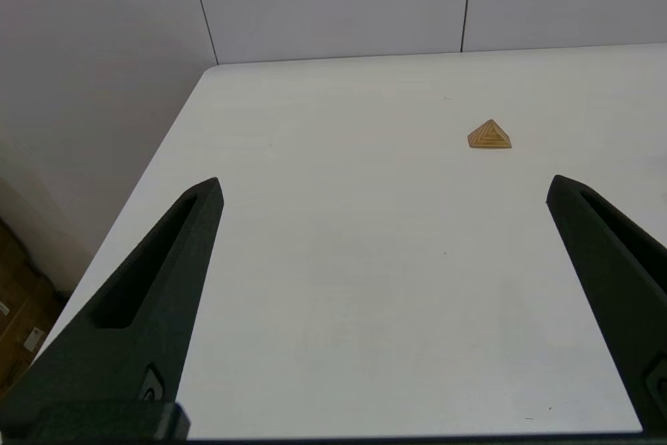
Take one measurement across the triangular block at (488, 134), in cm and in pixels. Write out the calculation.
Physical size ≈ 4.1 cm
Endpoints: (469, 134), (506, 134)
Size in pixels = 506 − 469 = 37 px
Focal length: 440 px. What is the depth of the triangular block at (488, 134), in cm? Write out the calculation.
Depth = focal length × physical size ÷ size in pixels = 440 × 4.1 ÷ 37 = 48.8 cm
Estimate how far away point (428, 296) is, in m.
0.348
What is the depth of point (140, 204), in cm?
44.5
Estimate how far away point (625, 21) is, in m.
0.671
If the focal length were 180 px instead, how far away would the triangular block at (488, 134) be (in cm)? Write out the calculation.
Depth = focal length × physical size ÷ size in pixels = 180 × 4.1 ÷ 37 = 19.9 cm
